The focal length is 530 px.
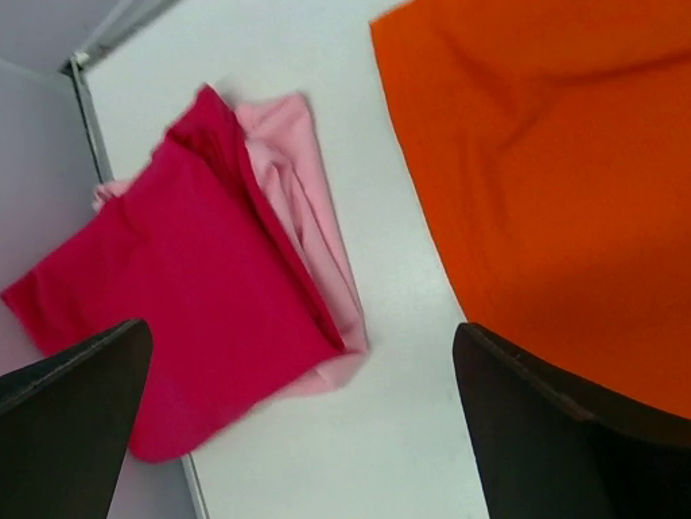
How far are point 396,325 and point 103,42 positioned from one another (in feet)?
1.296

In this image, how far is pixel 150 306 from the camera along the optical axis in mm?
419

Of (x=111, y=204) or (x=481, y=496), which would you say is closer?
(x=481, y=496)

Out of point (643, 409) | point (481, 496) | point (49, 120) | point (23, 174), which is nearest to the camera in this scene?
point (643, 409)

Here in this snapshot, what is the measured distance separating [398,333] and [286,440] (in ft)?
0.426

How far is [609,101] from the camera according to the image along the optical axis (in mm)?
319

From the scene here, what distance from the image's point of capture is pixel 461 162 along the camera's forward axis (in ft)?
1.160

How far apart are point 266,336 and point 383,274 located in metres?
0.094

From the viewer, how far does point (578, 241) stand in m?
0.326

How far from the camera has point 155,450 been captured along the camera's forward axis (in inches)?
17.49

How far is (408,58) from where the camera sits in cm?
36.4

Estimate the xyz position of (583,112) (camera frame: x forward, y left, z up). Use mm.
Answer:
(325, -144, 89)

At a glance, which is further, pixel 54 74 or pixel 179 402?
pixel 54 74

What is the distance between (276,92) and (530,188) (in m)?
0.205

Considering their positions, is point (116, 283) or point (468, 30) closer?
point (468, 30)

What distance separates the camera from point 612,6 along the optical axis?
31.6 centimetres

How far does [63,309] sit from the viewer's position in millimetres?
426

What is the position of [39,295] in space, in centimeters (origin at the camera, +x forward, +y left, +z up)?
(41.8, 25.1, -3.0)

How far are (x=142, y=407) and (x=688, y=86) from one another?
17.53 inches

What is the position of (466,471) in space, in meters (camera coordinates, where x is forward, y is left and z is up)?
(0.355, -0.082, -0.143)

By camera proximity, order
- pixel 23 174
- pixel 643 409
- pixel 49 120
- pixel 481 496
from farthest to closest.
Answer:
pixel 49 120 → pixel 23 174 → pixel 481 496 → pixel 643 409

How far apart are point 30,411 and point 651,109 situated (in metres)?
0.340

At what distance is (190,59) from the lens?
44.9cm
